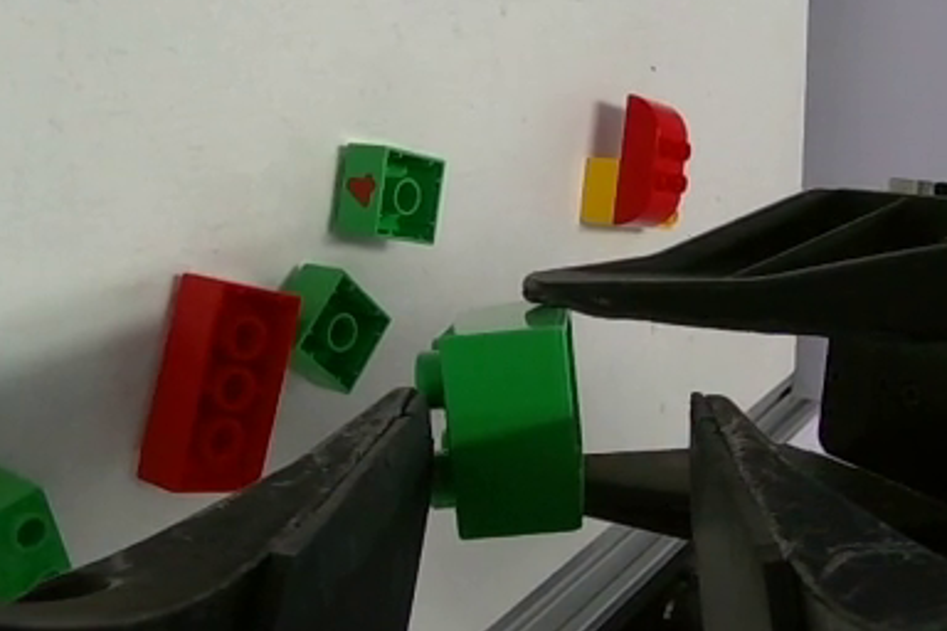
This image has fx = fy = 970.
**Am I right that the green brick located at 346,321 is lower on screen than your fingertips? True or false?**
false

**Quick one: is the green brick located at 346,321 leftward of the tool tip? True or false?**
true

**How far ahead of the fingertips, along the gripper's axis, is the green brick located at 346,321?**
around 12.4cm

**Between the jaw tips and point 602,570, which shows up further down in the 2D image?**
point 602,570

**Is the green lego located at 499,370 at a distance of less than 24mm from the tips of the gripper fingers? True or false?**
true

